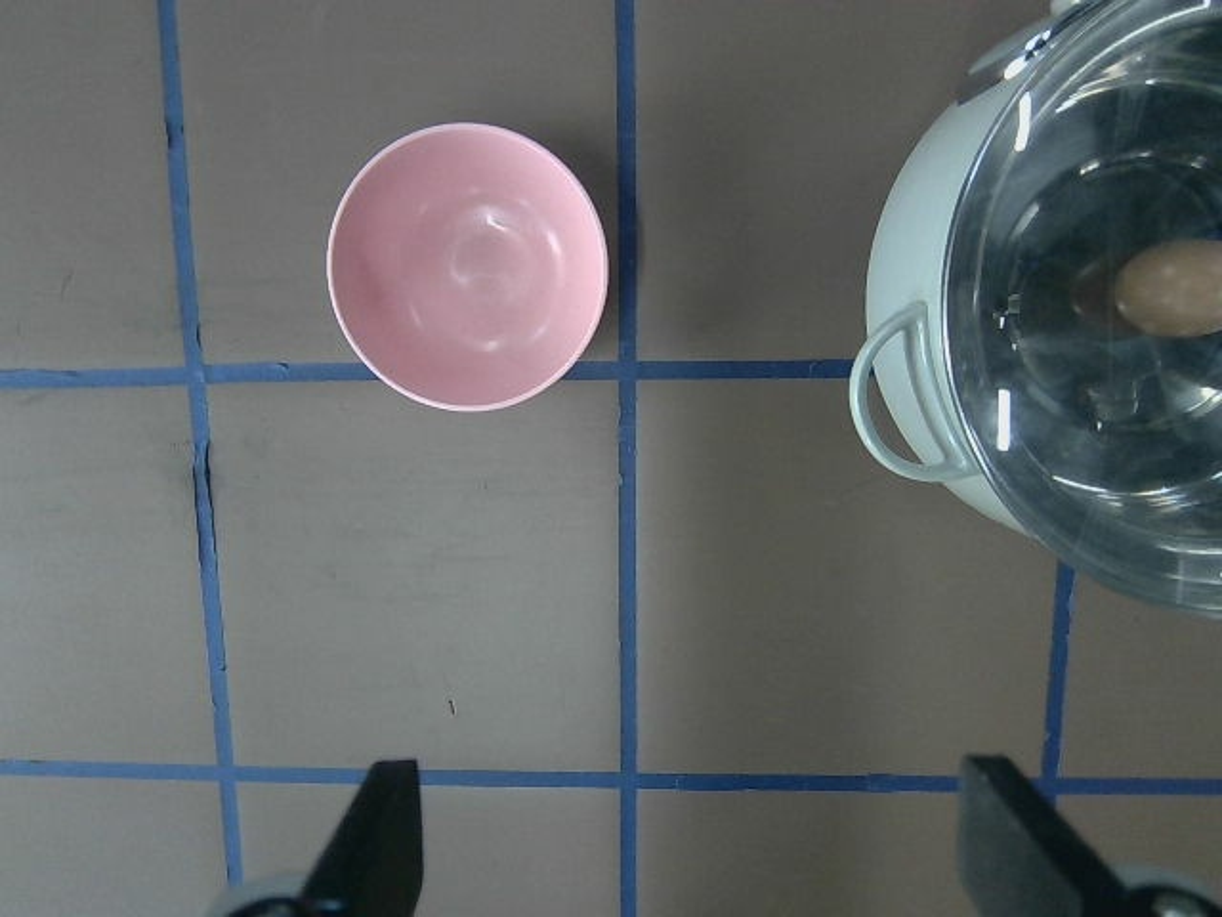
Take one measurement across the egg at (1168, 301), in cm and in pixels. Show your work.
Physical size ≈ 4.0 cm
Edges: (1168, 243), (1168, 335)
Size in the image = 335 - 243 = 92 px
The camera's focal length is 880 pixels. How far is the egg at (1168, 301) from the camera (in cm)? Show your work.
Depth = focal length · physical size / size in the image = 880 · 4.0 / 92 = 38.3 cm
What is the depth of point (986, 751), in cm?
50.0
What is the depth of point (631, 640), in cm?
50.1
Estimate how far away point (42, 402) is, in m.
0.497
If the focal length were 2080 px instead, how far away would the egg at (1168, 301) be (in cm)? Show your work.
Depth = focal length · physical size / size in the image = 2080 · 4.0 / 92 = 90.4 cm
